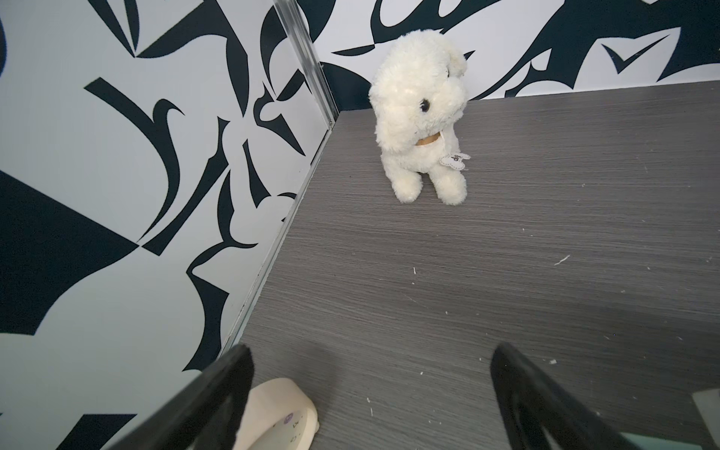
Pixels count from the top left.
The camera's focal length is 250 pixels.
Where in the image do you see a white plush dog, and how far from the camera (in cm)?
column 420, row 116, 29.2 cm
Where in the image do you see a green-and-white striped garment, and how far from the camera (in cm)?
There isn't a green-and-white striped garment in this view.
